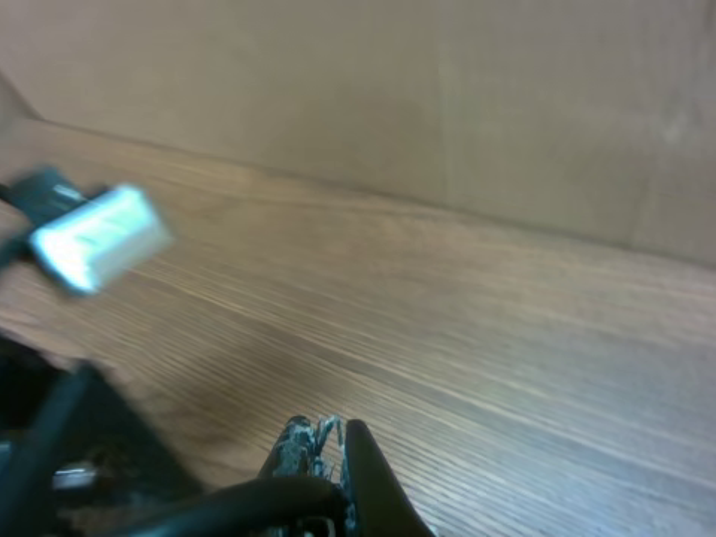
* **the spot at (315, 63) depth (from camera):** 15in
* **estimated depth of the spot at (385, 157):** 17in
* **farther of the spot at (633, 290) and the spot at (707, 140):** the spot at (633, 290)
* **depth at the spot at (676, 478):** 11in
* **the spot at (551, 379) z distance from camera:** 13in
* **range to the spot at (560, 390):** 13in
* **direct distance the spot at (560, 390)–the spot at (315, 63):** 12in
